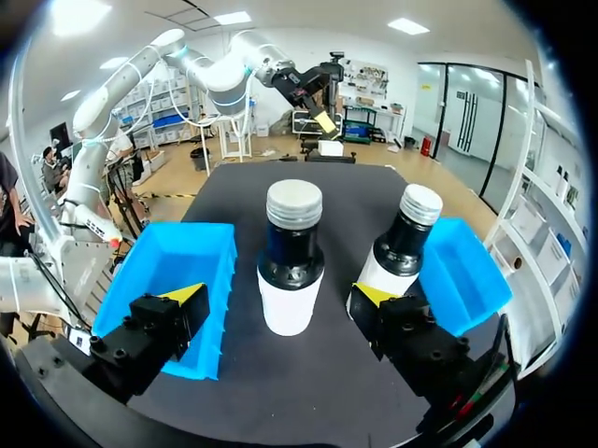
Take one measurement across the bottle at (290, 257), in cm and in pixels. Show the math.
Physical span ≈ 5.6 cm
Endpoints: (259, 257), (323, 257)
Apparent span = 323 - 259 = 64 px
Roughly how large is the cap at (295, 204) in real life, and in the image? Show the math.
Physical span ≈ 3.7 cm
Endpoints: (266, 204), (321, 204)
Apparent span = 321 - 266 = 55 px
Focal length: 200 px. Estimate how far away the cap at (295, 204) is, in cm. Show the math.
Distance from the camera = focal length × physical span / apparent span = 200 × 3.7 / 55 = 13.5 cm
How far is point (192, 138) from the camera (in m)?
3.111
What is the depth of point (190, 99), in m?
3.098
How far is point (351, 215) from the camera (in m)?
0.452
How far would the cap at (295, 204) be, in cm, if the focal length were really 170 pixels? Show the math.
Distance from the camera = focal length × physical span / apparent span = 170 × 3.7 / 55 = 11.4 cm
